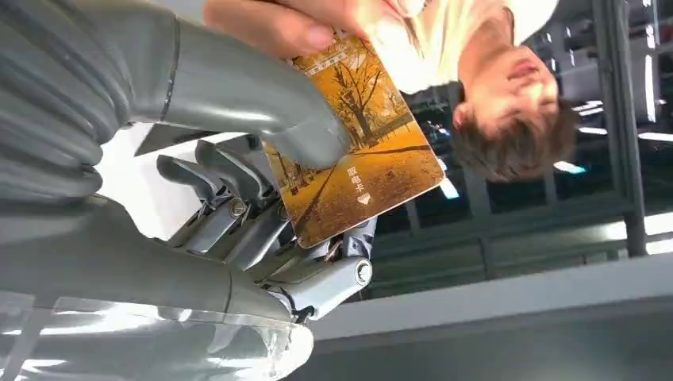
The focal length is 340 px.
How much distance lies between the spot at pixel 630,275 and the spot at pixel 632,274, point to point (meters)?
0.02 m
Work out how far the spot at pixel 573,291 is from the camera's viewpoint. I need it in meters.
2.95 m
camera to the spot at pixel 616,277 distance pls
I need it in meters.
2.88 m
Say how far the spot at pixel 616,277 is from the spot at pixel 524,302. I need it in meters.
0.76 m
